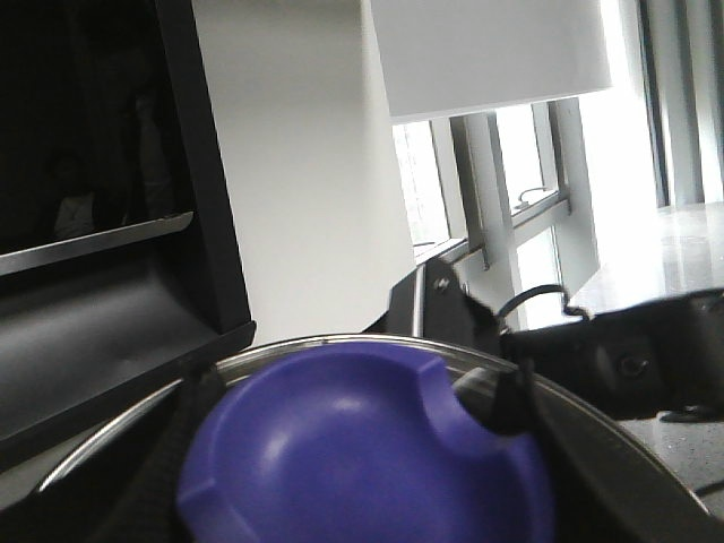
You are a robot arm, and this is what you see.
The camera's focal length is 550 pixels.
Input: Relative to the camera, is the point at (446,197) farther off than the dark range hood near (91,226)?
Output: Yes
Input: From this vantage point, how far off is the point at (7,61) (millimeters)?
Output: 372 mm
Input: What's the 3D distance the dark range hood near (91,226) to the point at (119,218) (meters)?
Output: 0.023 m
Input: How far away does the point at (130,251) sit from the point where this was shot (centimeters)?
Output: 43.9 cm
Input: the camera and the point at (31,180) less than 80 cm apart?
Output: Yes
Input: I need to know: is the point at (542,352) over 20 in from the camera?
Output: No
